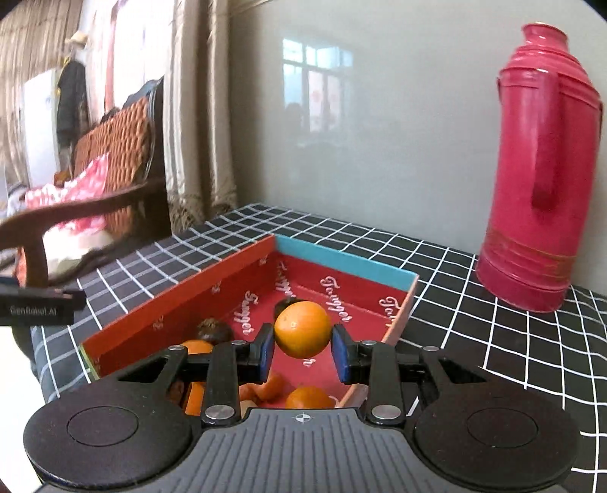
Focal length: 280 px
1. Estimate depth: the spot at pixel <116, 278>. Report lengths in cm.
34.6 centimeters
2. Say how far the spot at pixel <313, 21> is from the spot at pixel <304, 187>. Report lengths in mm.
377 millimeters
